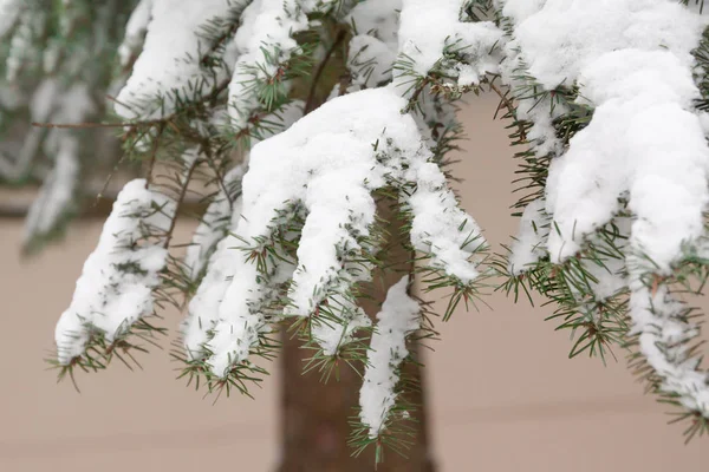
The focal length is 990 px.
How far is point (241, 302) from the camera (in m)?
0.718
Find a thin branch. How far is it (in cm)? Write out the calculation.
Position in the image: (320, 70)
Endpoints: (304, 113), (342, 30)
Span in the image = sqrt((342 - 304)**2 + (113 - 30)**2) = 91 px
Real span ~ 8.1 cm
Distance from the camera = focal length * real span / span in the image = 990 * 8.1 / 91 = 88.1 cm
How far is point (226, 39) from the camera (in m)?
0.871
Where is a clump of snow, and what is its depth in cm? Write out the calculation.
Position in the image: (335, 212)
Endpoints: (207, 345), (417, 132)
Span in the image = sqrt((417 - 207)**2 + (345 - 132)**2) = 299 px
Real span ~ 21.3 cm
Distance from the camera = focal length * real span / span in the image = 990 * 21.3 / 299 = 70.5 cm
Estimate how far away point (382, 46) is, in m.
0.830
